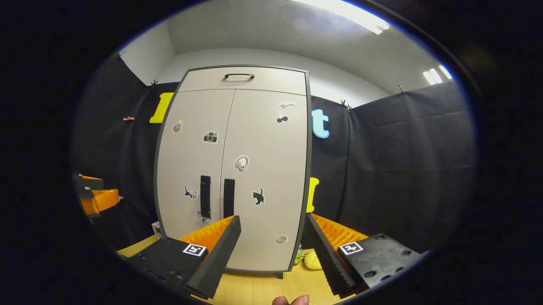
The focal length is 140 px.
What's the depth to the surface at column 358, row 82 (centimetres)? 150.3
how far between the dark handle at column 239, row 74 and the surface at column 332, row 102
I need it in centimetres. 99.0
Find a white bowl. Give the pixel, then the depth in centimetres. not in view
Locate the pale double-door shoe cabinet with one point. column 237, row 140
